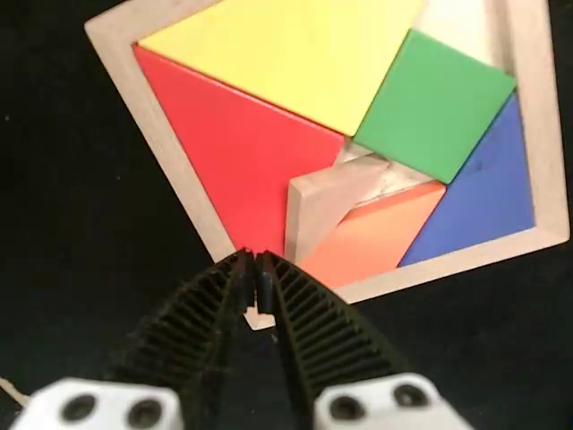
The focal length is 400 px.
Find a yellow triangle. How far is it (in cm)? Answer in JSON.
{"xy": [295, 53], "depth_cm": 11.7}
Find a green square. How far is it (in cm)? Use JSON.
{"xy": [433, 102], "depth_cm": 12.2}
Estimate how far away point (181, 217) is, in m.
0.147
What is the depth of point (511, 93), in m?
0.121
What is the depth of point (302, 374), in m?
0.083
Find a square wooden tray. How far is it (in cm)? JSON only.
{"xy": [185, 190], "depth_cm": 13.7}
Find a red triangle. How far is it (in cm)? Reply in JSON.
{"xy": [237, 157], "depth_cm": 13.0}
